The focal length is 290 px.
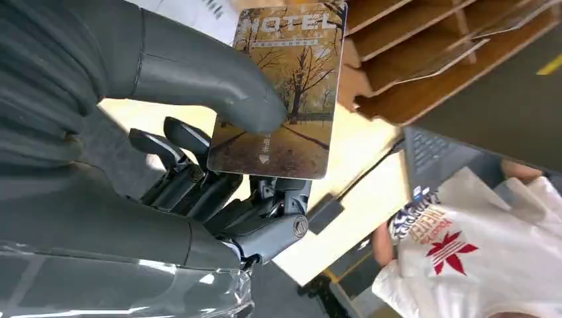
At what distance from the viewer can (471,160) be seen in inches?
25.54

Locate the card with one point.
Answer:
(285, 87)

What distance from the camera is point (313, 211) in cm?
50.3
